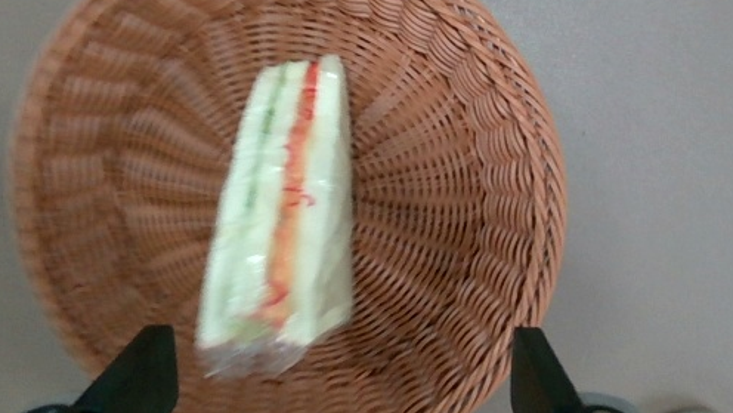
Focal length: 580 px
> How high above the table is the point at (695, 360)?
Its height is 0.0 cm.
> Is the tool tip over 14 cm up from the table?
yes
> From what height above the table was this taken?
It's 33.7 cm up.
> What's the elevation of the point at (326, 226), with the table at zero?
It's 9.6 cm up.
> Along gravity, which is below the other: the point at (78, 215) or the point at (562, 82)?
It's the point at (562, 82).
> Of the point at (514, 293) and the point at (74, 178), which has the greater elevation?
The point at (514, 293) is higher.
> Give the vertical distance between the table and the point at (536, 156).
Its height is 6.4 cm.
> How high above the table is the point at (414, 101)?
It's 1.5 cm up.
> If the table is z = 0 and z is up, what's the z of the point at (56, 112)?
It's 4.4 cm up.
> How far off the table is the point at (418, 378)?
Its height is 3.2 cm.
